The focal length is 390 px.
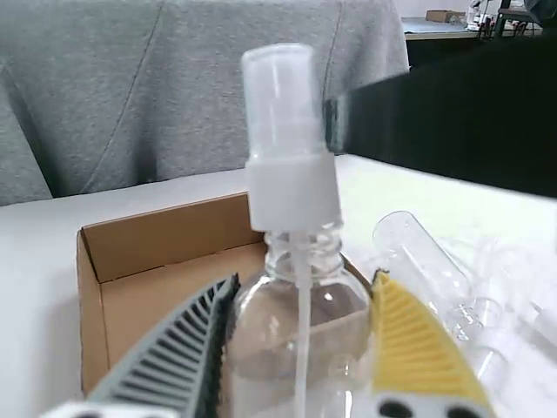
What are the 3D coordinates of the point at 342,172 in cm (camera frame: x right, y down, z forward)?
(8.7, -5.3, 54.7)

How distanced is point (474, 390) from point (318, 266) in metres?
0.043

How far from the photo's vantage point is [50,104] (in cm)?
45.4

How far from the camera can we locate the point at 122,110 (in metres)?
0.480

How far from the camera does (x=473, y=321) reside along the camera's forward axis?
11.99 inches

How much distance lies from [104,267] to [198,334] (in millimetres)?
304

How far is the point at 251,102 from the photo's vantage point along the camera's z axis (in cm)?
10.1

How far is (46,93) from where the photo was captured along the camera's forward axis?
1.459ft

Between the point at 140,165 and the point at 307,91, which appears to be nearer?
the point at 307,91

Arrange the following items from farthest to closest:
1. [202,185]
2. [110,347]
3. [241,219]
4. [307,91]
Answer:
1. [202,185]
2. [241,219]
3. [110,347]
4. [307,91]

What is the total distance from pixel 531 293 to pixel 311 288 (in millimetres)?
314

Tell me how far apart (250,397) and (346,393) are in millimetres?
26

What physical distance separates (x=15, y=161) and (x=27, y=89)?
0.290 feet

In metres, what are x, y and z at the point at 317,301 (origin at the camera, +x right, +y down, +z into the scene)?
(0.010, 0.023, 0.101)

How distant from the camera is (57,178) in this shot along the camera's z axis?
0.513 meters

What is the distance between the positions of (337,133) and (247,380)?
0.068 metres

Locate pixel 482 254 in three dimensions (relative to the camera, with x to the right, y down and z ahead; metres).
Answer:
(0.192, 0.042, 0.375)

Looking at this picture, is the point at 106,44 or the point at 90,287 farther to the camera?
the point at 106,44

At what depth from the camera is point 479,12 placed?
1.785m

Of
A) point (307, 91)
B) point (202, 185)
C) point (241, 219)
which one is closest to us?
point (307, 91)

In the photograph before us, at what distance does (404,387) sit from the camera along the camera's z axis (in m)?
0.081

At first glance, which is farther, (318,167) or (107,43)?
(107,43)

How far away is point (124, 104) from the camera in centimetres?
47.7
